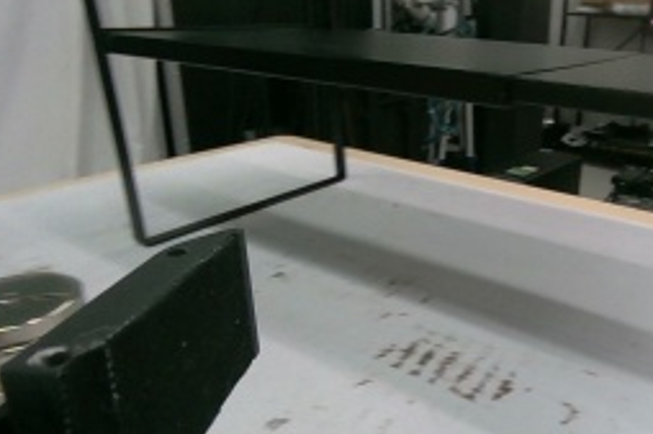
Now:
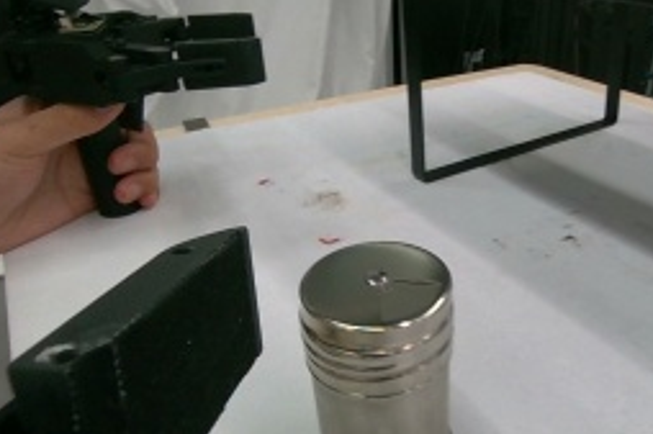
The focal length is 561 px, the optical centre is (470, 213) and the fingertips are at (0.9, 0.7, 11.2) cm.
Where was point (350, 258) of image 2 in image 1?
out of view
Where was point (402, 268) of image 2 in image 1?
[37, 288]
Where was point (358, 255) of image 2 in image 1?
out of view
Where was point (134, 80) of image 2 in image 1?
out of view
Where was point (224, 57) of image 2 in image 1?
out of view
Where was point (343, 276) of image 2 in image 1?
out of view
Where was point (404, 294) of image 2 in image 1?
[31, 304]
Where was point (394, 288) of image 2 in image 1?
[22, 303]
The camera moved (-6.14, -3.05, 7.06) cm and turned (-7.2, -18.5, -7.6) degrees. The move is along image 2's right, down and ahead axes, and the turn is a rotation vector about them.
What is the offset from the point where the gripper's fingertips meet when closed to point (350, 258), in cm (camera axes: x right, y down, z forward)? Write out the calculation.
Match in image 1: out of view, so can't triangulate
Estimated depth ≈ 15.8 cm
Right of the camera = (x - centre x) * depth / focal length = (350 - 470) * 15.8 / 561 = -3.4 cm
Down from the camera = (y - centre y) * depth / focal length = (258 - 213) * 15.8 / 561 = 1.3 cm
From the fingertips = (right, down, depth) - fingertips = (-3.4, 1.3, 15.8) - (0.9, 0.7, 11.2) = (-4.3, 0.6, 4.6) cm
Between the fingers? no
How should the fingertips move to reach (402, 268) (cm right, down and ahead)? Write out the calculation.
Match in image 1: (37, 288)
Lens distortion: small
Without the rotation = (37, 288) rotated by (7.2, 18.5, 7.6) degrees = (275, 173)
Parallax in x = 275 - 402 = -127 px
Pixels from centre = 275 - 470 = -195 px
Depth = (focal length * move right - pixels from centre * move ahead) / parallax = (561 * (-6.14) - (-195) * 7.06) / (-127) = (-3444.54 - (-1376.7)) / (-127) = -2067.84 / (-127) = 16.3 cm
Right of the camera = (x - centre x) * depth / focal length = (402 - 470) * 16.3 / 561 = -2.0 cm
Down from the camera = (y - centre y) * depth / focal length = (268 - 213) * 16.3 / 561 = 1.6 cm
From the fingertips = (right, down, depth) - fingertips = (-2.0, 1.6, 16.3) - (0.9, 0.7, 11.2) = (-2.9, 0.9, 5.1) cm
Between the fingers? no
